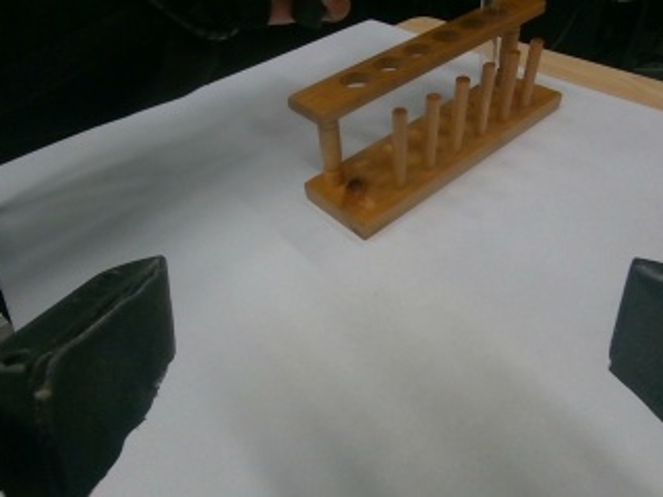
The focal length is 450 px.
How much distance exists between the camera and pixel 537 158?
35.2cm

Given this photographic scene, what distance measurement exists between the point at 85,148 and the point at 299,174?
230 millimetres

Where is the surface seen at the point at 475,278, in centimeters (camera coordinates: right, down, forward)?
(8.9, 1.8, 27.4)

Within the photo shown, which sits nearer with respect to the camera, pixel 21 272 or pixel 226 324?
pixel 226 324

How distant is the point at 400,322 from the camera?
0.848ft

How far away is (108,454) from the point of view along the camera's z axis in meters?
0.068

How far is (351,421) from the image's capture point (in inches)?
8.67

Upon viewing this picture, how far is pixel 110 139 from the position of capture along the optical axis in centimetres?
45.5

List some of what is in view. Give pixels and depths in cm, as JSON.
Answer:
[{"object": "rack", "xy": [425, 125], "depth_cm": 30.8}]

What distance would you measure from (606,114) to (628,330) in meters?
0.381

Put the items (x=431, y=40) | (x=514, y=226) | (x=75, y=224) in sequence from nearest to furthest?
(x=514, y=226)
(x=431, y=40)
(x=75, y=224)

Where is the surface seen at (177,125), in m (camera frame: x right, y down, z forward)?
(-0.156, -0.125, 0.460)

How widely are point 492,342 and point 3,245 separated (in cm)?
36.3

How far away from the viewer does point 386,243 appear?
1.002 feet

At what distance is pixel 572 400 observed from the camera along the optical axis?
0.700ft

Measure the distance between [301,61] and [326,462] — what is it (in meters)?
0.460

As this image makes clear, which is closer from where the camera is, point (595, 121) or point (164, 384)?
point (164, 384)

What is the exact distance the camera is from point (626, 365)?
0.265 feet
